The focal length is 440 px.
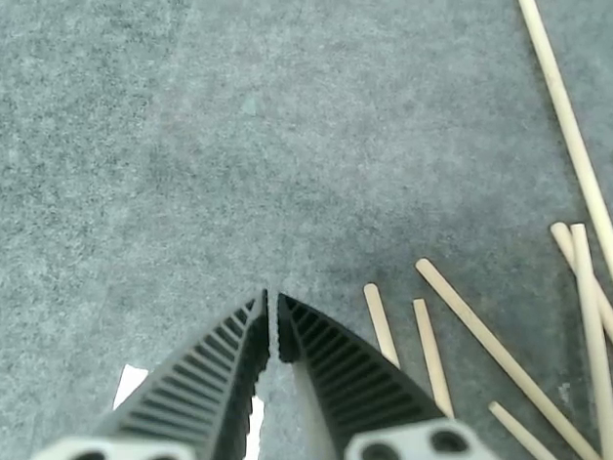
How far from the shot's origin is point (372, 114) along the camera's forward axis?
0.197 meters

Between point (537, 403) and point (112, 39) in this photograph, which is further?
point (112, 39)

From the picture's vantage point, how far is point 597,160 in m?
0.188

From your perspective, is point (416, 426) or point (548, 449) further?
point (548, 449)

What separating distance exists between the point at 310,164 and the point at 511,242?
0.091 meters

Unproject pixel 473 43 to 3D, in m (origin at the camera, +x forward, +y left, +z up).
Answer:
(0.198, -0.074, 0.083)

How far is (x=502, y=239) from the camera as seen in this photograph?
0.610ft

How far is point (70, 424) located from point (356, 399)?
0.157m

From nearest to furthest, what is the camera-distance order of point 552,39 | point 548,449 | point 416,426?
point 416,426 → point 548,449 → point 552,39

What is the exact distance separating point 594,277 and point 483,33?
0.115 meters

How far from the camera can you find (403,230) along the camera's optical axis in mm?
189

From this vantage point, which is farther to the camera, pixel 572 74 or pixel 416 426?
pixel 572 74

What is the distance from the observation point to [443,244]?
187 millimetres

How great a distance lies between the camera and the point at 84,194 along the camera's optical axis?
0.201 m

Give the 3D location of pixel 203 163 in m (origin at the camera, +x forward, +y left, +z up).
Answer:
(0.199, 0.046, 0.030)

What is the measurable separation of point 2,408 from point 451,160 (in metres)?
0.223

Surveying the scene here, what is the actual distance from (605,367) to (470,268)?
2.53 inches

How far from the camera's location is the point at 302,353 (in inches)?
4.01

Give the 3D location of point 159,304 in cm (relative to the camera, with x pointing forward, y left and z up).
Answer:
(19.2, 6.4, -3.2)

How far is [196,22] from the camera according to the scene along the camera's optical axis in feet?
0.683

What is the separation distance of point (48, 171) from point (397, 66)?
0.546ft

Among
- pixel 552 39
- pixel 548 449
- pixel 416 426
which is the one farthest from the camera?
pixel 552 39

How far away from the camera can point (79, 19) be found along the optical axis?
0.213 meters
